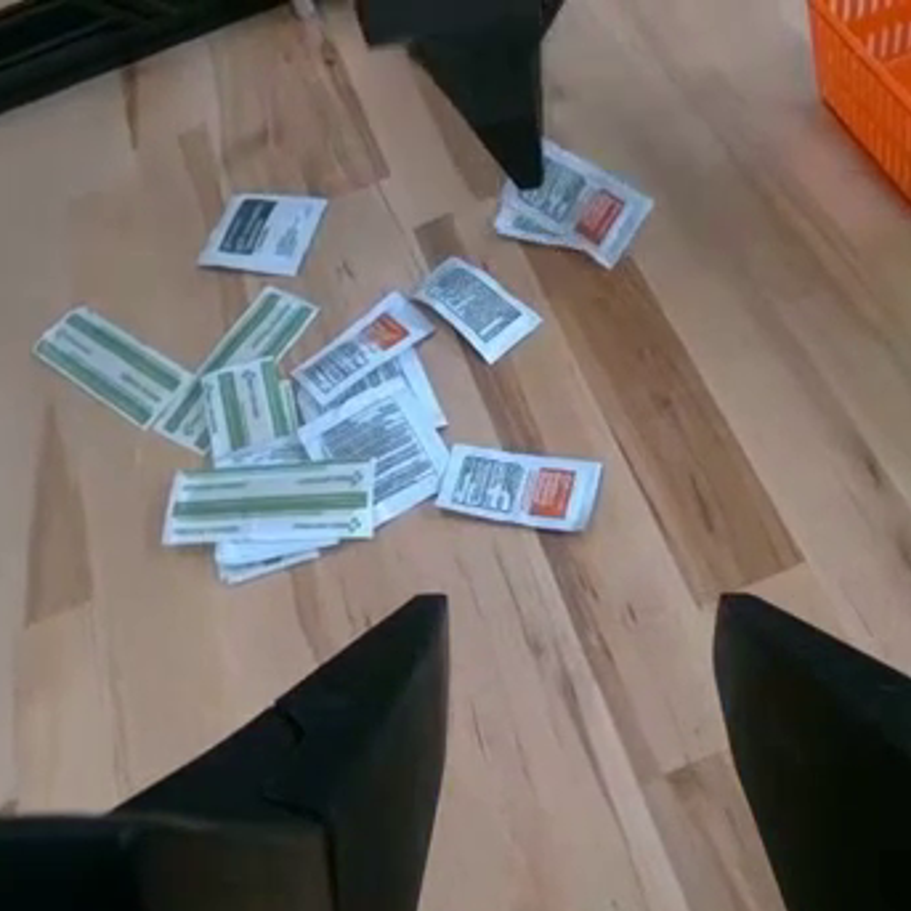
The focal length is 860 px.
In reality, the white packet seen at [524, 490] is 1 inch wide.
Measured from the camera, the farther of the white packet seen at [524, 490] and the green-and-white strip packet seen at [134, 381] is the green-and-white strip packet.
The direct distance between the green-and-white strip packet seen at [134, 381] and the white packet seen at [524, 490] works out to 8 inches.
